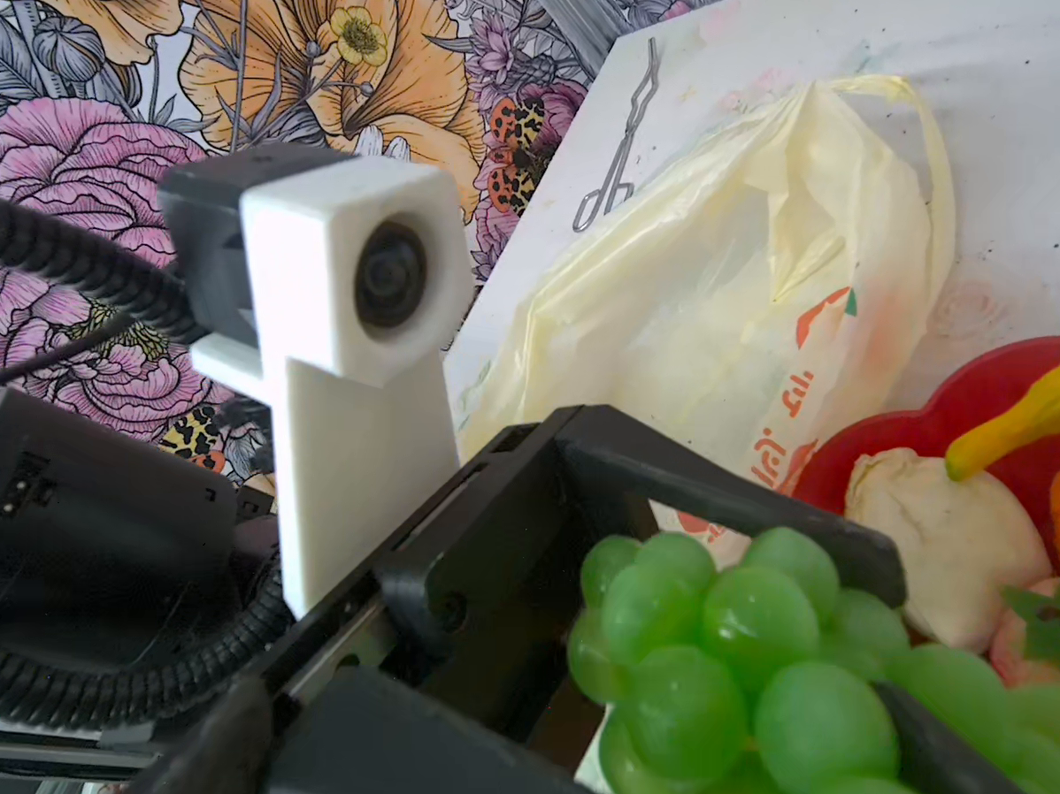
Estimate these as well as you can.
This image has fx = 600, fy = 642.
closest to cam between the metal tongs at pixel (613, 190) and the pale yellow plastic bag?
The pale yellow plastic bag.

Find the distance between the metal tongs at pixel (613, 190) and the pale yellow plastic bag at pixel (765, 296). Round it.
26 cm.

